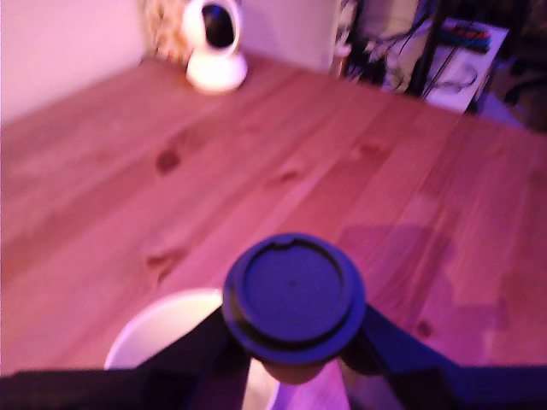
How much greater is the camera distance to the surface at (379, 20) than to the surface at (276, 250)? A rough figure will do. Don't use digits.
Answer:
one thousand four hundred thirty-one millimetres
